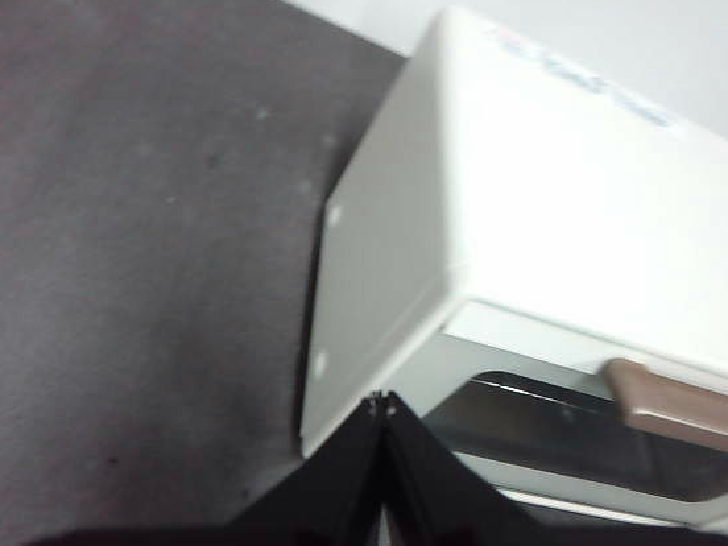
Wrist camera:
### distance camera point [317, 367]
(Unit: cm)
34.2 cm.

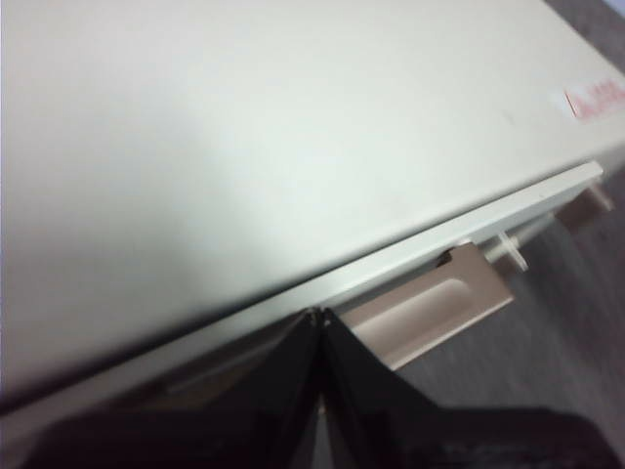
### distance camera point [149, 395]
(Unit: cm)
10.9 cm.

